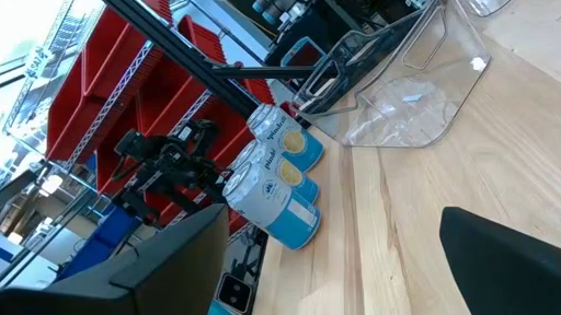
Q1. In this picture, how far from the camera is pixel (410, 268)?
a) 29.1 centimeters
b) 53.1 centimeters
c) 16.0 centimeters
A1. a

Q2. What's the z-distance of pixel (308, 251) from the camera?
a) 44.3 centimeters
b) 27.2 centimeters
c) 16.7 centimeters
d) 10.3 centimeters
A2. a

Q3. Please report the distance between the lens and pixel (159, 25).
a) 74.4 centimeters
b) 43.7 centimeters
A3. a

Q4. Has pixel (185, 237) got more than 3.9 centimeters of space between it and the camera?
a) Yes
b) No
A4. a

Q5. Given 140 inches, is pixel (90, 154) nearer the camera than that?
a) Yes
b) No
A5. a

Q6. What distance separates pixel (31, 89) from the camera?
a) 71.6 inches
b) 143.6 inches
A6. b

